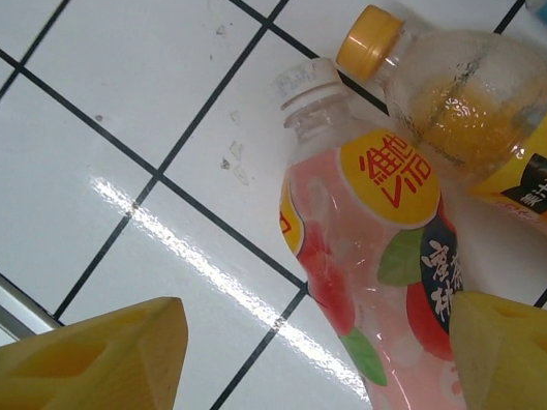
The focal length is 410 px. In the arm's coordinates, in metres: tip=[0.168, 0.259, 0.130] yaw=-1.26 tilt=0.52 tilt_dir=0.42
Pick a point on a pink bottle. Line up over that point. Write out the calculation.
Pink bottle: at (370, 256)
Going straight down, the gripper lands at: (326, 264)
Error right in the picture ~ 0.017 m
Error up in the picture ~ 0.004 m
Picture right, in the arm's axes = (cos(yaw), sin(yaw)) = (cos(-1.26), sin(-1.26)) = (0.306, -0.952)
Picture up, in the arm's axes = (-sin(yaw), cos(yaw)) = (0.952, 0.306)
Move = error right * picture right + error up * picture up = 0.017 * (0.306, -0.952) + 0.004 * (0.952, 0.306) = (0.009, -0.015) m
Target = tip + move = (0.168, 0.259) + (0.009, -0.015) = (0.177, 0.244) m
Length of the move = sqrt(0.009**2 + (-0.015)**2) = 0.017 m
Lined up already (within 0.02 m)? 0.017 < 0.02, so yes
